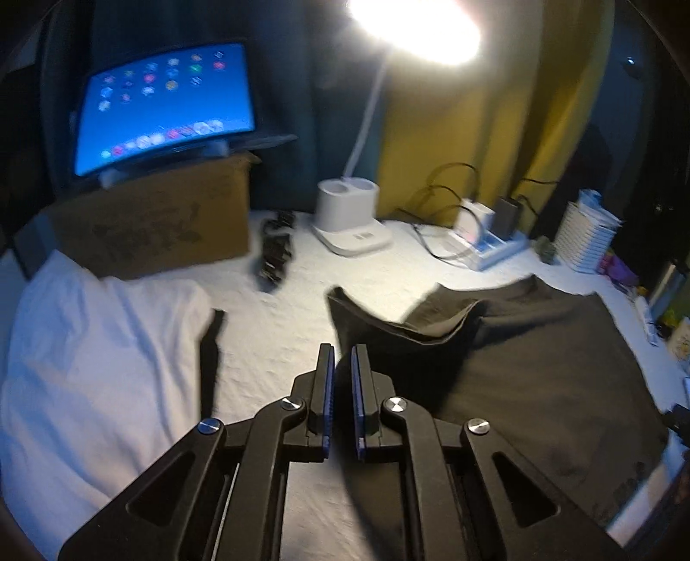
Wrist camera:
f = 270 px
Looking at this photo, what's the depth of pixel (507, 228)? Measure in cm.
Roughly 37.2 cm from the viewpoint.

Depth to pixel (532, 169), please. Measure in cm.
It's 34.5 cm away.

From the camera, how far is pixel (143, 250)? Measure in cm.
Estimated at 25.2 cm.

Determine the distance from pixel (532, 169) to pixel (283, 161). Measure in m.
Best guess: 0.420 m.

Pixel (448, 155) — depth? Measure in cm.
Looks like 34.4 cm.

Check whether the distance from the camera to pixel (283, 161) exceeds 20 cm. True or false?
true

